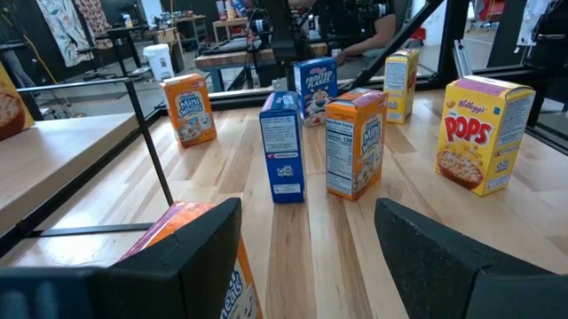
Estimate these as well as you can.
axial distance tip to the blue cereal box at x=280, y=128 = 21.6 centimetres
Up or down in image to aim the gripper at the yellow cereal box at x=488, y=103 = Up
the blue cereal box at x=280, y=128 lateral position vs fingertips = 1.6 centimetres left
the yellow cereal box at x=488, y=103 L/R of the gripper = Right
